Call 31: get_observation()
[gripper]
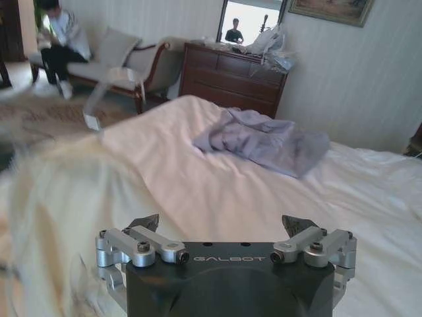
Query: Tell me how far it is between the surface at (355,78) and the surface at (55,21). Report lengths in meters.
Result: 3.36 m
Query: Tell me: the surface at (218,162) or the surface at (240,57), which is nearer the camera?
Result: the surface at (218,162)
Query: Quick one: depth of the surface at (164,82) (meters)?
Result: 3.14 m
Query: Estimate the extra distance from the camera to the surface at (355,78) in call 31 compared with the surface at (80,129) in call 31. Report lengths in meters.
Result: 0.53 m
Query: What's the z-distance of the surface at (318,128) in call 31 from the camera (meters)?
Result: 3.18 m
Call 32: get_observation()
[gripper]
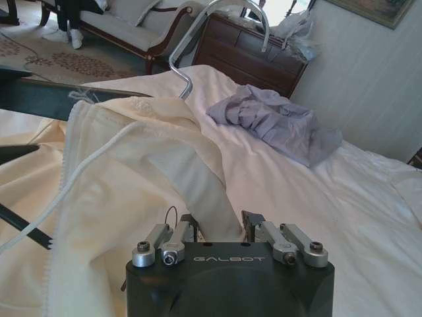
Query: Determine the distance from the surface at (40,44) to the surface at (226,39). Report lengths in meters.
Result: 1.88 m
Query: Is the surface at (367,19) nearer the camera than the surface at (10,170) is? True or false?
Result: false
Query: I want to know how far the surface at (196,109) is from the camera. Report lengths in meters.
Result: 0.88 m
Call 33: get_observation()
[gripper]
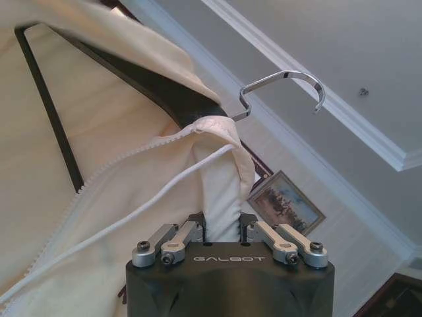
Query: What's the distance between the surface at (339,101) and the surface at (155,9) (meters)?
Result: 3.29 m
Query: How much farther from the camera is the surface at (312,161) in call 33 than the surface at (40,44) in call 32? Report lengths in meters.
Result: 0.83 m
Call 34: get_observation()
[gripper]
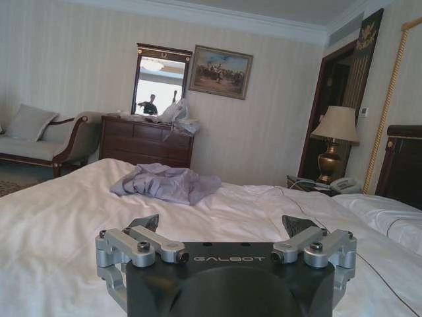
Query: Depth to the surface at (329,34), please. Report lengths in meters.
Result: 3.39 m
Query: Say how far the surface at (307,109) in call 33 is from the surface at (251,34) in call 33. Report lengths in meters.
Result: 1.02 m
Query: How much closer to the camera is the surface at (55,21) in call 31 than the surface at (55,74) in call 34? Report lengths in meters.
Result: 0.78 m
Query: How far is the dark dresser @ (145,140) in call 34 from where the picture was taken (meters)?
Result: 3.21 m
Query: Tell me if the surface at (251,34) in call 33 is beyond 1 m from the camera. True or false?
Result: true
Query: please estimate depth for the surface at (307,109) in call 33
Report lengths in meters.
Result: 2.83 m
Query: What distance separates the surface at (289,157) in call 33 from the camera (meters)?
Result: 3.43 m
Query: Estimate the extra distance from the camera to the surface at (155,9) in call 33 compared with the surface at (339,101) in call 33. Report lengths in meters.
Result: 1.68 m
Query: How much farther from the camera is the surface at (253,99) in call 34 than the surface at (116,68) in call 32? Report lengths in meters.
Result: 0.81 m
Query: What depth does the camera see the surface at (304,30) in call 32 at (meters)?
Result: 2.47 m
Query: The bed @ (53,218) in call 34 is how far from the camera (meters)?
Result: 0.81 m
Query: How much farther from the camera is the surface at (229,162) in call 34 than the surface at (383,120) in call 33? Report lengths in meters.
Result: 1.51 m
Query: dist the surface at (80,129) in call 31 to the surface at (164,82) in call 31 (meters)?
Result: 1.22 m
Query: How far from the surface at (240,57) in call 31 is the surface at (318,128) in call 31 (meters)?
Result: 1.32 m
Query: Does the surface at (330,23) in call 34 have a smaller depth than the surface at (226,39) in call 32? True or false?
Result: false
